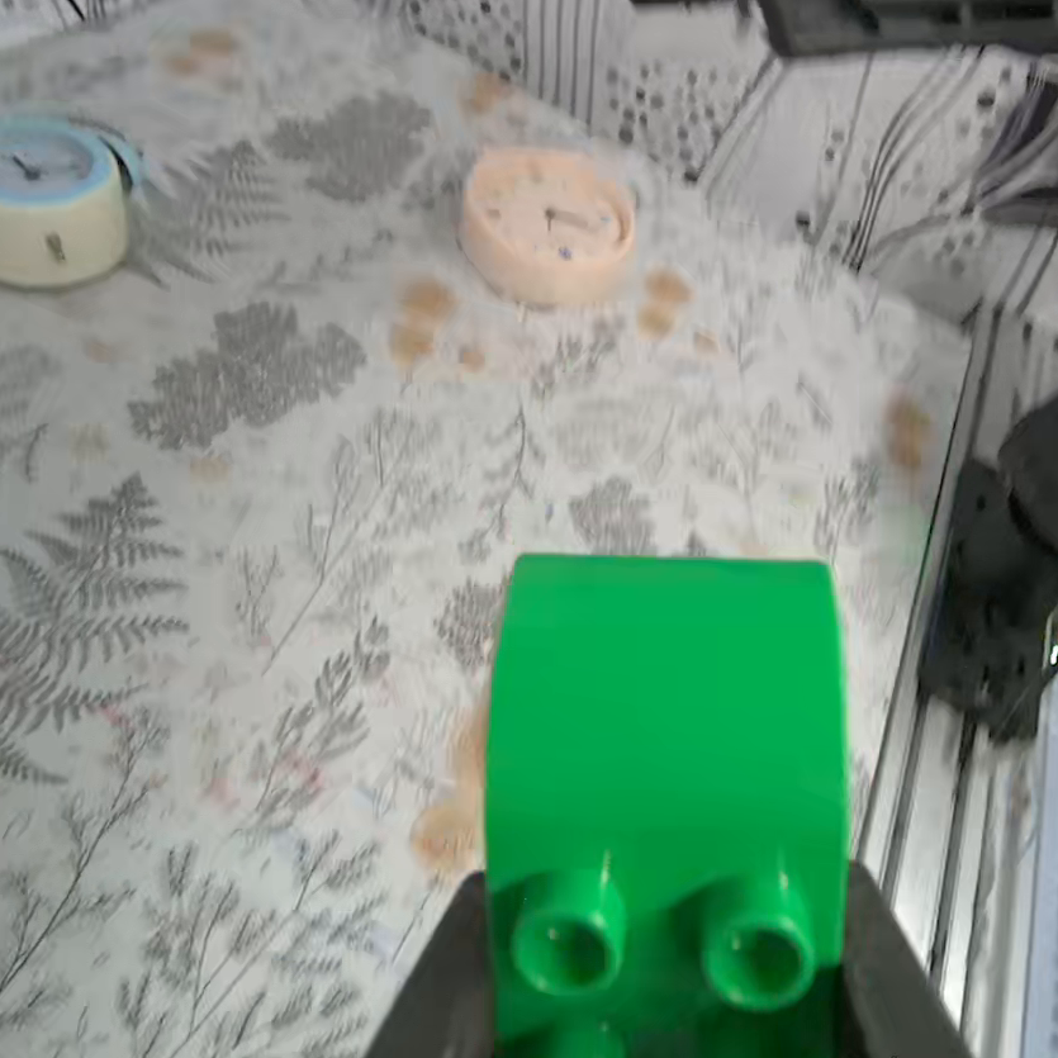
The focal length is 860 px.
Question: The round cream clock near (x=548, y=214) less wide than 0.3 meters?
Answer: yes

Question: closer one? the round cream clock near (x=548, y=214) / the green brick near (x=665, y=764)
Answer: The green brick sits closer.

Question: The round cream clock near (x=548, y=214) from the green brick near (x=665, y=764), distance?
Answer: The distance is about 59.3 centimeters.

